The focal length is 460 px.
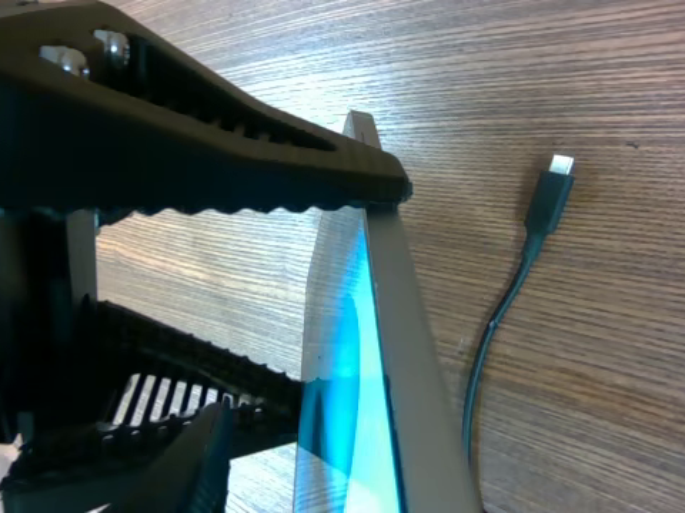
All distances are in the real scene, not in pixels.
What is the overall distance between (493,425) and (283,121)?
0.555ft

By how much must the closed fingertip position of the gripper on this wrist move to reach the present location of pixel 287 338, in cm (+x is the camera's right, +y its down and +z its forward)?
(-2.2, 1.2, 16.5)

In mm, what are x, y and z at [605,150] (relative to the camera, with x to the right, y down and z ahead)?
(101, -41, 188)

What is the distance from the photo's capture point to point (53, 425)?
112mm

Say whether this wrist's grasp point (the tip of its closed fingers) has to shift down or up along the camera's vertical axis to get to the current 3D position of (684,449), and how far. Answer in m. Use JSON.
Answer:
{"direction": "down", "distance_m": 0.033}

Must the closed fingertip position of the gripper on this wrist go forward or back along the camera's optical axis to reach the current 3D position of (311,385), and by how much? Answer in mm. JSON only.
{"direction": "forward", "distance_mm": 28}

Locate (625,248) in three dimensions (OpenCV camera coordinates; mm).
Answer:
(106, -3, 184)

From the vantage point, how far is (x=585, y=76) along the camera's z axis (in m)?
0.192

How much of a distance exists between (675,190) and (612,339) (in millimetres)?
59

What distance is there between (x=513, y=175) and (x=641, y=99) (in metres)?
0.051

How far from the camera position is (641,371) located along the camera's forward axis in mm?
181

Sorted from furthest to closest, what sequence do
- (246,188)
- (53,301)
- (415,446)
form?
(53,301) → (246,188) → (415,446)

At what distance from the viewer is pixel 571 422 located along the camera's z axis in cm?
19.1

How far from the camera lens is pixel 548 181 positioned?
190mm

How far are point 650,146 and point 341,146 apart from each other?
147mm

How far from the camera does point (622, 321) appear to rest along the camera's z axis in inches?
7.24

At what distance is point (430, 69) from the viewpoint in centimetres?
22.3

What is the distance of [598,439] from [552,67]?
14.9cm

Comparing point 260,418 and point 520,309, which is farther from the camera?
point 520,309

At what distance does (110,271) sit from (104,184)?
0.318m

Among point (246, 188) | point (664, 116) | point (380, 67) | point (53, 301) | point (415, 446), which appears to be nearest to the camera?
point (415, 446)

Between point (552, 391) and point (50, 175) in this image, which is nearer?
point (50, 175)

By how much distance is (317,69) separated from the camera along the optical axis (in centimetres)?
25.5

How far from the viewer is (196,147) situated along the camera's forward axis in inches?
2.62

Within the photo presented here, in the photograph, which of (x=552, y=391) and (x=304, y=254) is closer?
(x=552, y=391)

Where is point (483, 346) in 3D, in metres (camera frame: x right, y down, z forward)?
(0.060, 0.039, 0.207)

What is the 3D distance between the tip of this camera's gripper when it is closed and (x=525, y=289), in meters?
0.137
